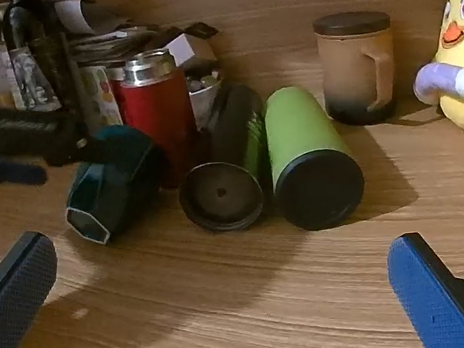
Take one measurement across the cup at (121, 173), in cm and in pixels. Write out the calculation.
Physical size ≈ 10.3 cm
Edge pixels: (86, 239), (143, 133)
Size in the image = √((143 − 86)² + (239 − 133)²) = 120 px
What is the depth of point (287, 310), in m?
0.222
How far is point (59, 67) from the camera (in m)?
0.467
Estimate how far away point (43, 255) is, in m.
0.101
